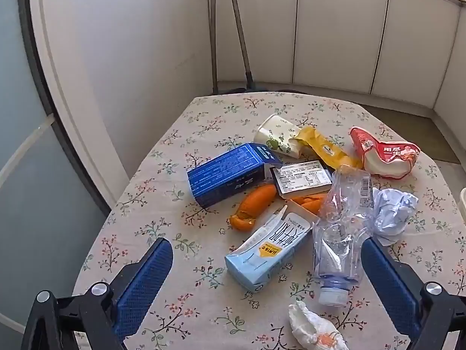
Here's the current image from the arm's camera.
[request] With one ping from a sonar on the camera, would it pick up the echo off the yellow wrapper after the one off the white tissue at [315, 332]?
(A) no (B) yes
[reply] (B)
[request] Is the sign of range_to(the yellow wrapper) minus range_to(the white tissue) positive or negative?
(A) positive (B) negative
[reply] (A)
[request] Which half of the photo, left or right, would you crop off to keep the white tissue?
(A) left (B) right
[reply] (A)
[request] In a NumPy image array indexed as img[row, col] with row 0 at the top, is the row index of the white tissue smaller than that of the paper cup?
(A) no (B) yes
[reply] (A)
